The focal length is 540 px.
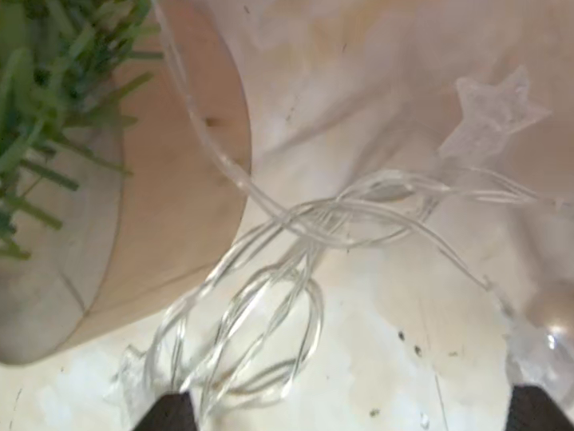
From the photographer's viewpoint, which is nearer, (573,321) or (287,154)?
(573,321)

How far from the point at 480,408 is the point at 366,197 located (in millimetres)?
59

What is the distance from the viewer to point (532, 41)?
12.2 centimetres

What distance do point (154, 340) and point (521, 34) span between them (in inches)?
6.19

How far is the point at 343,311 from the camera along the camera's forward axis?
16.2 cm

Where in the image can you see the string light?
(321, 225)

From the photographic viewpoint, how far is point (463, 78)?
13.3 cm

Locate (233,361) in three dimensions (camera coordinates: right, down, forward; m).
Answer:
(-0.016, 0.043, 0.188)

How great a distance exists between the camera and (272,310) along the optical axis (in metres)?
0.18

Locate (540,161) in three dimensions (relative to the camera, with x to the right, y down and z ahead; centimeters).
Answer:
(6.3, -1.2, 12.5)

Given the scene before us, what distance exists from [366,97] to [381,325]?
60 millimetres

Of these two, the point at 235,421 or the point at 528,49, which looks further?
the point at 235,421

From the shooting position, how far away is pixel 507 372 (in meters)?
0.14

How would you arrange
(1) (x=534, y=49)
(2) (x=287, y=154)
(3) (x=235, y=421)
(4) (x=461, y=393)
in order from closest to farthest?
(1) (x=534, y=49) < (4) (x=461, y=393) < (2) (x=287, y=154) < (3) (x=235, y=421)

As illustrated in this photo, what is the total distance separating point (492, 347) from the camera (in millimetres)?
138

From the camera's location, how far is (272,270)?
17.5cm

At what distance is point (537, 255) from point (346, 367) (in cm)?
6.4

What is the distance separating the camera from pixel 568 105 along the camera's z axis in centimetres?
12.0
